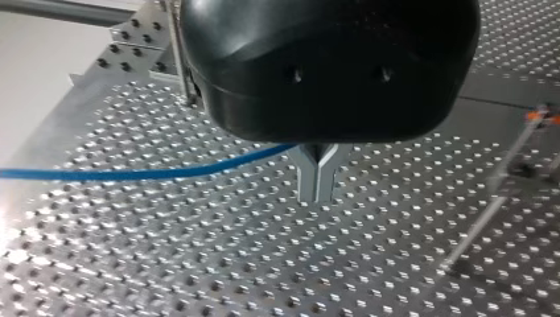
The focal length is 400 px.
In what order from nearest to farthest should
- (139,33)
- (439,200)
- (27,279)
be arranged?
(27,279) → (439,200) → (139,33)

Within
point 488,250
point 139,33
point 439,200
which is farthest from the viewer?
point 139,33

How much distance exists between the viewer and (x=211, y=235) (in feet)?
1.126

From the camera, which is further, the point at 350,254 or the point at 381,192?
the point at 381,192

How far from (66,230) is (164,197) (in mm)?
84

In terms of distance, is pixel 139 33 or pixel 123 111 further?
pixel 139 33

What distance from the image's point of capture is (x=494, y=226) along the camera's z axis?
355 mm

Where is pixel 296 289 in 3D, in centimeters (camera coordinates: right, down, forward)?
(1.0, 9.6, 31.3)

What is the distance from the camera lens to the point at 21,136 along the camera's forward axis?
43.6cm

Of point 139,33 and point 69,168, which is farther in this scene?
point 139,33

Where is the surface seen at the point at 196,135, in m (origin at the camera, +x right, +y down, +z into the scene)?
(-0.090, -0.033, 0.416)

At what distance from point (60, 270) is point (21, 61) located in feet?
1.160

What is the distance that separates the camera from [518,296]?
316 mm

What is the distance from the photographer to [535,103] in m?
0.463

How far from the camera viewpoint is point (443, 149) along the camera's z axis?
16.21 inches

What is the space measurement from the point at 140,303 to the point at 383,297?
185 millimetres

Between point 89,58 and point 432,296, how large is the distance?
509 millimetres

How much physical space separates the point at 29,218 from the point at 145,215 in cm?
9.9

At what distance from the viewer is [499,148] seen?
0.416 meters

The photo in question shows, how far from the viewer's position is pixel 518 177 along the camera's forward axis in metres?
0.232

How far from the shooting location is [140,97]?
451 millimetres

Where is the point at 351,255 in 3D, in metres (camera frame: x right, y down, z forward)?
(0.057, 0.073, 0.333)

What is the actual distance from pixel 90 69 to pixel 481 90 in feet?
1.517
